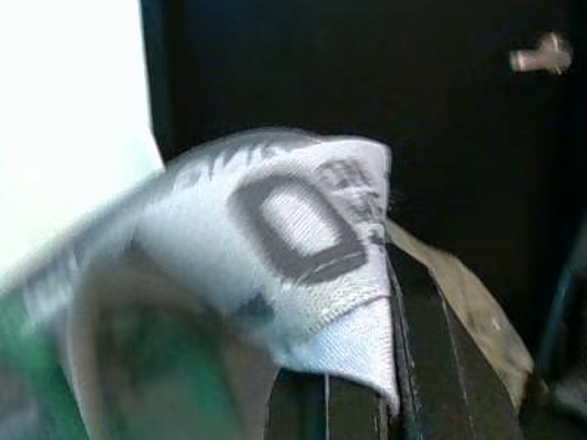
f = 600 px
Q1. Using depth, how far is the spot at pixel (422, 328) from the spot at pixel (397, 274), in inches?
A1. 0.4 inches

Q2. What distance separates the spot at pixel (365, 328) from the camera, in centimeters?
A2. 7.3 centimeters

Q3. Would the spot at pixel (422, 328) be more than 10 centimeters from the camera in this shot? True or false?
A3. False

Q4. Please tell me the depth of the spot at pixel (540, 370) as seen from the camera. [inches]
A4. 35.3 inches

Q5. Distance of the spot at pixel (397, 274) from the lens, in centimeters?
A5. 8.5 centimeters

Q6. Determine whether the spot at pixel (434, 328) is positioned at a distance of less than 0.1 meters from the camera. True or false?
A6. True

